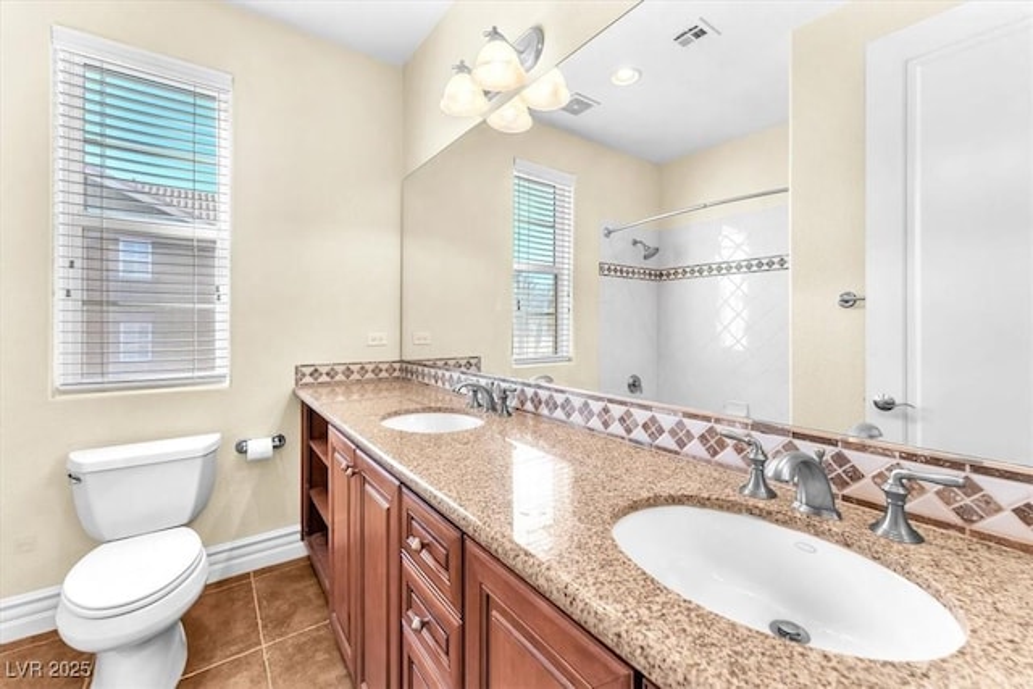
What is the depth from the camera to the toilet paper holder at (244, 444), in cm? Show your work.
Opposite edges: (234, 448), (286, 440)
Physical size parallel to the image plane ~ 25.4 cm
Size in pixels = sqrt((286 - 234)**2 + (448 - 440)**2) = 53 px
Focal length ~ 440 px
Distance from the camera = focal length * physical size / size in pixels = 440 * 25.4 / 53 = 210.9 cm
